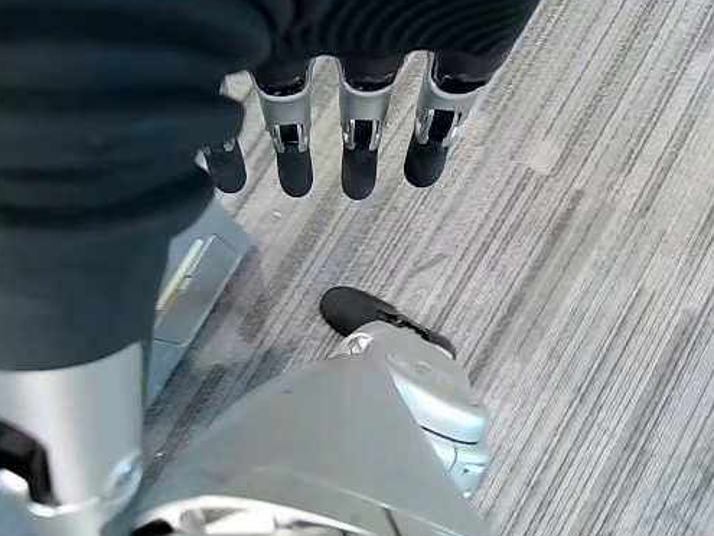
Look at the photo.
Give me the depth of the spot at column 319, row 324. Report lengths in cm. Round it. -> From where the picture was taken, the spot at column 319, row 324 is about 56 centimeters away.
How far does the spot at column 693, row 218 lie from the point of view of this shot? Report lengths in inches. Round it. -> The spot at column 693, row 218 sits 24 inches from the camera.
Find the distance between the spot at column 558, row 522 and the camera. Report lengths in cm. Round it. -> The spot at column 558, row 522 has a depth from the camera of 53 centimeters.
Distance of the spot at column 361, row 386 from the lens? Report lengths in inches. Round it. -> In camera coordinates, the spot at column 361, row 386 has a depth of 8 inches.
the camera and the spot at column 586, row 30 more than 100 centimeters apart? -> No
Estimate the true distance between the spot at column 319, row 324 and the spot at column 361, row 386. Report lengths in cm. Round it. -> distance from the spot at column 319, row 324 to the spot at column 361, row 386 is roughly 35 centimeters
